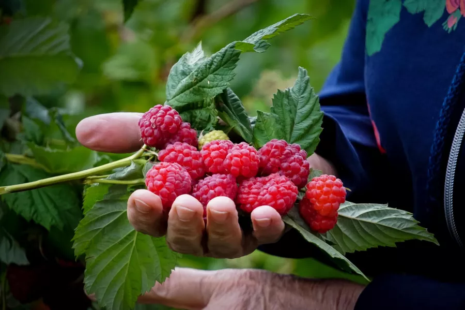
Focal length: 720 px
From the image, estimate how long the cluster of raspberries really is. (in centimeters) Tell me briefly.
Roughly 9.7 cm at its longest.
